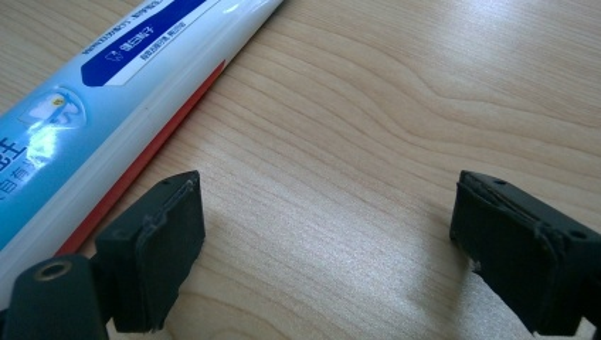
- deeper object, the surface at <450, 48> vs the surface at <207, 227>: The surface at <450, 48>
- the toothpaste tube at <105, 91> camera distance: 0.09 meters
- the surface at <506, 99> depth value: 0.13 meters
- far object the surface at <261, 82> vs the surface at <97, 190>: The surface at <261, 82>
- the surface at <484, 251> vs the surface at <577, 196> closest: The surface at <484, 251>
